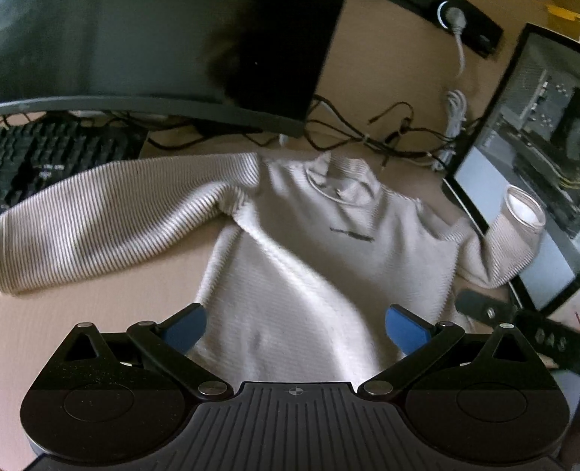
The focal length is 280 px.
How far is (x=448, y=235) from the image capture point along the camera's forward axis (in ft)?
1.08

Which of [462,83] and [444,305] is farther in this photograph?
[462,83]

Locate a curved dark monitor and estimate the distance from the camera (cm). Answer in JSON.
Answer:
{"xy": [143, 47], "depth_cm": 19.9}

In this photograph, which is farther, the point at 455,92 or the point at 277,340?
the point at 455,92

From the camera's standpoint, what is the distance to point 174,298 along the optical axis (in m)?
0.21

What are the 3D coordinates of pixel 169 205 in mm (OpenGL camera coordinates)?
(-116, 29, -253)

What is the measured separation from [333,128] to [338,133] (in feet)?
0.05

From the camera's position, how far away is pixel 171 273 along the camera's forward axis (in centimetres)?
22.8

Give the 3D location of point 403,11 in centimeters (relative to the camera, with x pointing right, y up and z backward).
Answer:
(18.5, 37.2, -32.5)

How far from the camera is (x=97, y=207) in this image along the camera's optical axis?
8.10 inches

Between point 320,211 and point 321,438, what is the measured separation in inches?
11.70

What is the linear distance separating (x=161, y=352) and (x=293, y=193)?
0.28m

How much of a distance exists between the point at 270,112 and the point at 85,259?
0.22 metres

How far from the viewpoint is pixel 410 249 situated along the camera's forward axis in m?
0.33

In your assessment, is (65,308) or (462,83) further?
(462,83)

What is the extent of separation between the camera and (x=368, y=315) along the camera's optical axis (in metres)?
0.24

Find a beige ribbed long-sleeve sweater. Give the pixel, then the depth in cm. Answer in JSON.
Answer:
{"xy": [313, 275], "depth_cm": 23.3}

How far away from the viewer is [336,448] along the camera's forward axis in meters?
0.04

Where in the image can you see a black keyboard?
(50,155)

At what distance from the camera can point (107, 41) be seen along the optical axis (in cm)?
18.4
